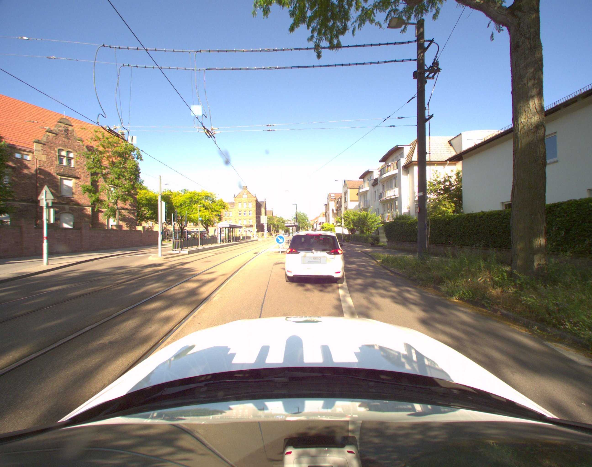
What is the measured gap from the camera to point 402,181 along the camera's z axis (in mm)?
24695

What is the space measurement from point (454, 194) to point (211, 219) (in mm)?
49014

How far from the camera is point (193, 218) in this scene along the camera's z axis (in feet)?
163

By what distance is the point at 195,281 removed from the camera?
24.2 feet

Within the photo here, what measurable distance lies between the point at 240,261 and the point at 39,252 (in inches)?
642

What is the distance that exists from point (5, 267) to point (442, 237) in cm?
2209

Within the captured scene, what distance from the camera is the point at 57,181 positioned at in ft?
98.1

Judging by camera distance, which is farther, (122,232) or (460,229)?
(122,232)

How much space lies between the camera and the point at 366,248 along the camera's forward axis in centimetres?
2103

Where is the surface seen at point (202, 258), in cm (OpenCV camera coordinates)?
(-660, 173, 1488)

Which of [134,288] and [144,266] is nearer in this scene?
[134,288]

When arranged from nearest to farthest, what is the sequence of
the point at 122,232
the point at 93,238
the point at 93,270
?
1. the point at 93,270
2. the point at 93,238
3. the point at 122,232

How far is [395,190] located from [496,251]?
21.5m

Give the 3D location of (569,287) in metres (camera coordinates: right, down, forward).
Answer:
(4.58, 0.93, 3.78)

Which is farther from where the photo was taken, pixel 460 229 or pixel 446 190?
pixel 446 190

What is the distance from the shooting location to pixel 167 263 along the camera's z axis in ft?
40.3

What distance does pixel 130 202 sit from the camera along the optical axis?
107ft

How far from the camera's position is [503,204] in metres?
16.7

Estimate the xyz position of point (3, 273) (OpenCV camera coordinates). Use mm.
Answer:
(-12000, 1654, 8950)

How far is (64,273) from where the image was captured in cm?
952

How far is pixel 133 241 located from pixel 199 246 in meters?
10.7

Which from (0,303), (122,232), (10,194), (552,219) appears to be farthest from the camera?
(122,232)

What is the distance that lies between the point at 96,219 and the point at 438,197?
45.1 m
